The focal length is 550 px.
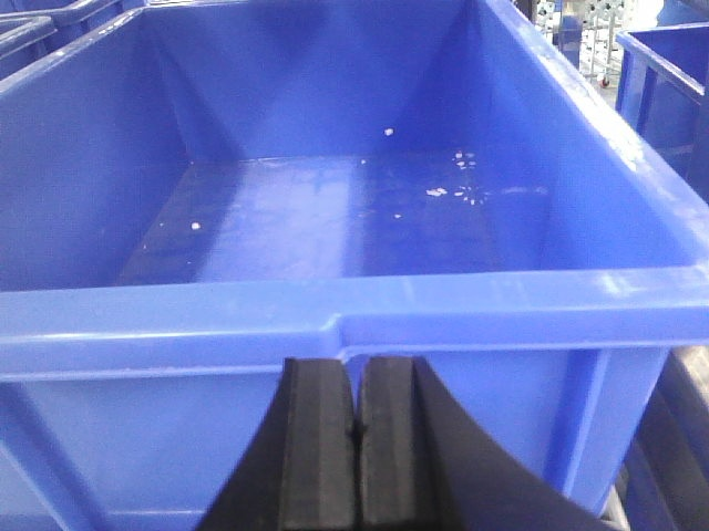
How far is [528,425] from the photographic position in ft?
0.64

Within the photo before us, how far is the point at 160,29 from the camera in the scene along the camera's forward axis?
54.9 cm

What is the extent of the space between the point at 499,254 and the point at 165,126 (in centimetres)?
35.9

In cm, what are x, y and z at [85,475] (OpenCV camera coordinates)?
(-10.3, 8.7, 21.2)

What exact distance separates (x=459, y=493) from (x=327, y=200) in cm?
47.4

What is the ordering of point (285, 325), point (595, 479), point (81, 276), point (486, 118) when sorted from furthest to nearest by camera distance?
point (486, 118)
point (81, 276)
point (595, 479)
point (285, 325)

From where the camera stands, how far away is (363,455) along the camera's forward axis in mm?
84

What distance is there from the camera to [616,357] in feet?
0.55

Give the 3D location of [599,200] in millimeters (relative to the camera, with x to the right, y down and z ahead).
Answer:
(99, -19, 224)

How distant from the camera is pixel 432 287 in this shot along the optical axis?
0.15 meters

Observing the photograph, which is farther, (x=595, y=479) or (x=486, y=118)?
(x=486, y=118)

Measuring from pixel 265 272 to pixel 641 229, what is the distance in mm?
309

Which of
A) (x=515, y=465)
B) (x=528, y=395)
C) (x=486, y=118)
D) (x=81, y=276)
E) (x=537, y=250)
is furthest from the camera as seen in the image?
(x=486, y=118)

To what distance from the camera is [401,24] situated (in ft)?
1.77

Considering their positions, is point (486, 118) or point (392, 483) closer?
point (392, 483)

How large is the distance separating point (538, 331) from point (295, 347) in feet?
0.21

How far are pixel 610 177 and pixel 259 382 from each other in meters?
0.15

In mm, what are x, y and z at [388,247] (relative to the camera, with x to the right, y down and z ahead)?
(29, 0, 462)

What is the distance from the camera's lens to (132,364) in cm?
15.1

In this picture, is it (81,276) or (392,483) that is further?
(81,276)

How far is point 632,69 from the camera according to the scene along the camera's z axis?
959 millimetres

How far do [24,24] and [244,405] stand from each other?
20.44 inches

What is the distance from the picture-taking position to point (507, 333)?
148mm
